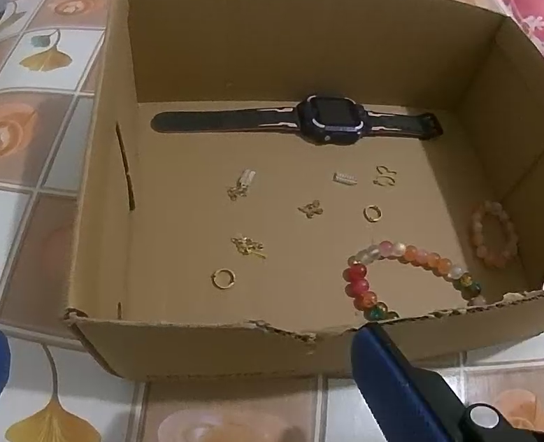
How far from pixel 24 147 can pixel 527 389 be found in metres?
0.409

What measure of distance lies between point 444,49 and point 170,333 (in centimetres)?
30.8

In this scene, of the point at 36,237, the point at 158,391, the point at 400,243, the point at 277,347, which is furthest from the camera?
the point at 400,243

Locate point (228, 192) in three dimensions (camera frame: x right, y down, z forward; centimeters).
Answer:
(-2.9, -1.9, 28.7)

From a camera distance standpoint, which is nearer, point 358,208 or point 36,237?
point 36,237

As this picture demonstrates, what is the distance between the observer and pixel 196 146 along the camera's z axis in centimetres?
30.4

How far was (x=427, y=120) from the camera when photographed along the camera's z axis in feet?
1.151

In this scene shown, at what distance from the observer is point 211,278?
0.833 feet

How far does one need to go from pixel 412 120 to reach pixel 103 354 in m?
0.302

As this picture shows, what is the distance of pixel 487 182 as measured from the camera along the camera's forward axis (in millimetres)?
334

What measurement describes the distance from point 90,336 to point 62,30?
0.357 m

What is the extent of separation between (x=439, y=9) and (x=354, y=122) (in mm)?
115

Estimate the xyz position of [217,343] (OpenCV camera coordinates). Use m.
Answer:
(-0.018, 0.042, 0.142)

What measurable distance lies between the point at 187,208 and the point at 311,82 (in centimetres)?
14.5

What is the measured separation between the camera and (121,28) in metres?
0.228

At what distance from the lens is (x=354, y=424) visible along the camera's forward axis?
0.223m

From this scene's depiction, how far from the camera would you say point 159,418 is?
20.8 cm

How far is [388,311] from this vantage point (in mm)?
261

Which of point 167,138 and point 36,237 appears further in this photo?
point 167,138

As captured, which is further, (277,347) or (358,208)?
(358,208)

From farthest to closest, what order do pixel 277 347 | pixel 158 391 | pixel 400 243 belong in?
pixel 400 243 > pixel 158 391 > pixel 277 347

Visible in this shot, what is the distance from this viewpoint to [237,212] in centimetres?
28.0

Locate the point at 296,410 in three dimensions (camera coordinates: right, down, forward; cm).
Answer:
(1.7, 10.4, 22.3)
